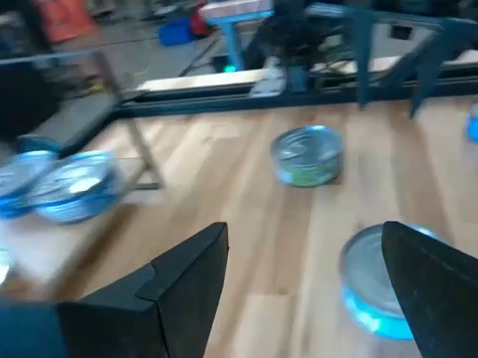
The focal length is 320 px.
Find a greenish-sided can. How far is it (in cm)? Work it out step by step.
Location: (307, 157)
Opposite edges: (272, 156), (342, 156)
Size in the image = 342 - 272 = 70 px
Actual size ≈ 8.1 cm
Distance = focal length · actual size / size in the image = 320 · 8.1 / 70 = 37.0 cm
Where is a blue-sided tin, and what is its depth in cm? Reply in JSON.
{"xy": [377, 288], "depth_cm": 23.1}
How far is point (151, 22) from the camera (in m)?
4.858
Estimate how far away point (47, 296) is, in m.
0.268
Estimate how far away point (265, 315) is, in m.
0.261
